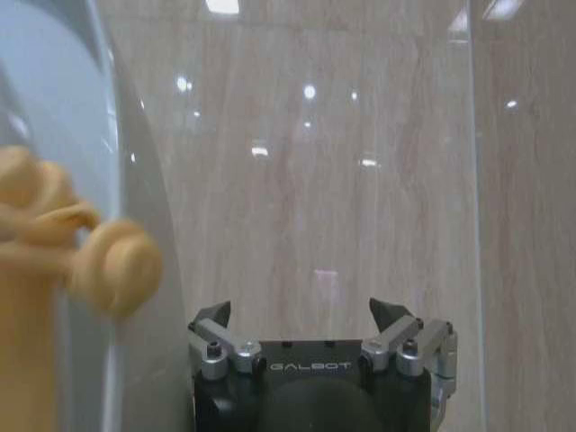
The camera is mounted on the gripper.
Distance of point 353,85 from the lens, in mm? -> ~534 mm
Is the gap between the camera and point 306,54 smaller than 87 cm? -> yep
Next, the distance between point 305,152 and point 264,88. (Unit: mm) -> ~122 mm
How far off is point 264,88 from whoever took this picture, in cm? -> ~53.8 cm
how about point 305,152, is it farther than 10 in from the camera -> yep
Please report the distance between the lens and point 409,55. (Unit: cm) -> ~53.9 cm
